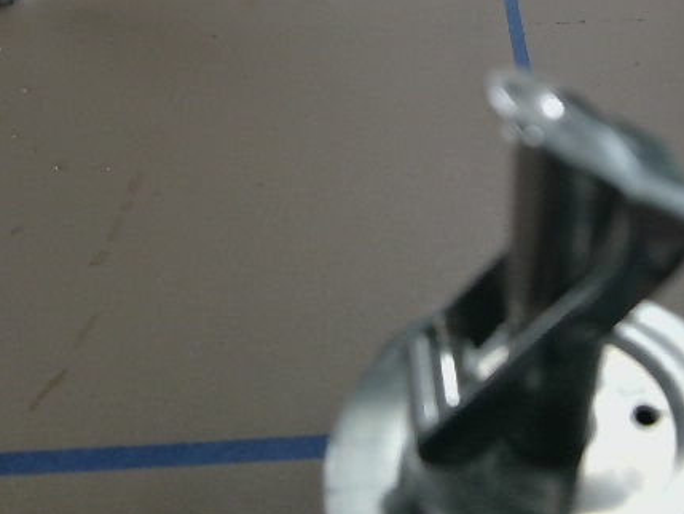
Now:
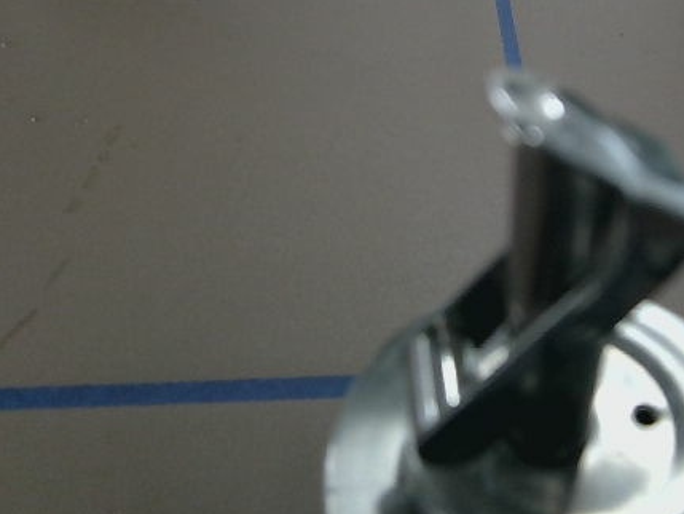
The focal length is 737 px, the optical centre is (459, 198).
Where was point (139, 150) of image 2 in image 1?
[161, 198]
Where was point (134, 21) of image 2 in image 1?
[152, 62]
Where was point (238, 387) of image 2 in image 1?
[266, 446]
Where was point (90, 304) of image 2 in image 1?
[118, 361]
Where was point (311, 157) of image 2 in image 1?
[331, 201]
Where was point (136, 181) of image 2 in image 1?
[159, 231]
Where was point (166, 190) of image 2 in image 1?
[189, 240]
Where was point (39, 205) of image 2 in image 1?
[65, 258]
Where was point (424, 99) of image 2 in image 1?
[441, 137]
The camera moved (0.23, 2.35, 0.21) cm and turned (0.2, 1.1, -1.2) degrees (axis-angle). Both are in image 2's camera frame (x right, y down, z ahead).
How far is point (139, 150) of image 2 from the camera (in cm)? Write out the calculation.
In image 1: (161, 198)
Lens distortion: small
Without the rotation = (161, 198) rotated by (-0.2, -1.1, 1.2) degrees = (144, 194)
Shift in y = 194 - 150 = 44 px
Pixels from centre = 194 - 198 = -4 px
Depth = (focal length × move down - pixels from centre × move ahead) / shift = (737 × 2.35 - (-4) × 0.21) / 44 = (1731.95 - (-0.84)) / 44 = 1732.79 / 44 = 39.4 cm
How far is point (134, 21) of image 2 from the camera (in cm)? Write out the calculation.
In image 1: (152, 62)
Lens distortion: small
Without the rotation = (152, 62) rotated by (-0.2, -1.1, 1.2) degrees = (138, 57)
Shift in y = 57 - 21 = 36 px
Pixels from centre = 57 - 198 = -141 px
Depth = (focal length × move down - pixels from centre × move ahead) / shift = (737 × 2.35 - (-141) × 0.21) / 36 = (1731.95 - (-29.61)) / 36 = 1761.56 / 36 = 48.9 cm
